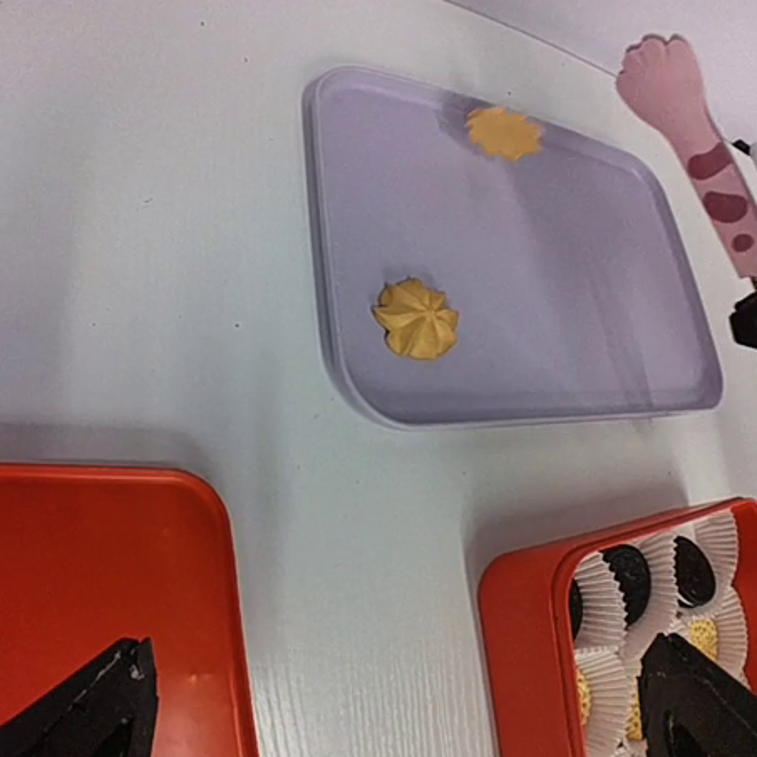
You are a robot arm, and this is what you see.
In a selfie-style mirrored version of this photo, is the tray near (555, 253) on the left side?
Yes
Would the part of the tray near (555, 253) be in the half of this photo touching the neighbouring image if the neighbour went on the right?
Yes
